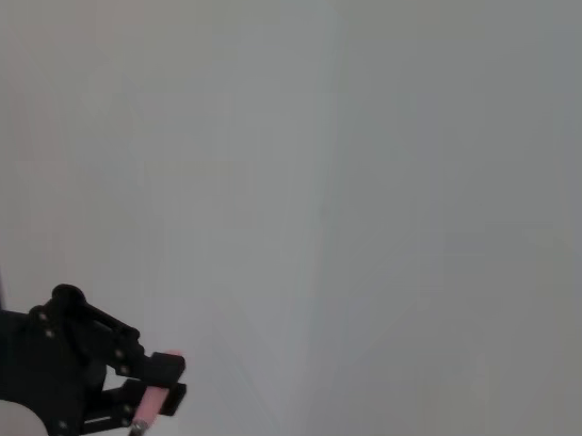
Estimate the camera's range to the point at [574, 252].
A: 21.0 centimeters B: 10.0 centimeters C: 93.1 centimeters D: 44.3 centimeters
D: 44.3 centimeters
whats closer to the camera the point at [6, 214] or the point at [104, 116]
A: the point at [104, 116] B: the point at [6, 214]
A: the point at [104, 116]
Please tell me whether the point at [85, 278] or the point at [503, 177] is farther from the camera.
A: the point at [85, 278] B: the point at [503, 177]
A: the point at [85, 278]
Is the point at [204, 106] less than 30 centimeters from the camera?
A: Yes B: No
B: No
What is the distance between the camera and the point at [394, 27]?
A: 91.6 centimeters B: 50.4 centimeters
B: 50.4 centimeters
Determine the distance from the point at [574, 252] to the point at [204, 106].
A: 52.8 centimeters B: 36.2 centimeters
B: 36.2 centimeters
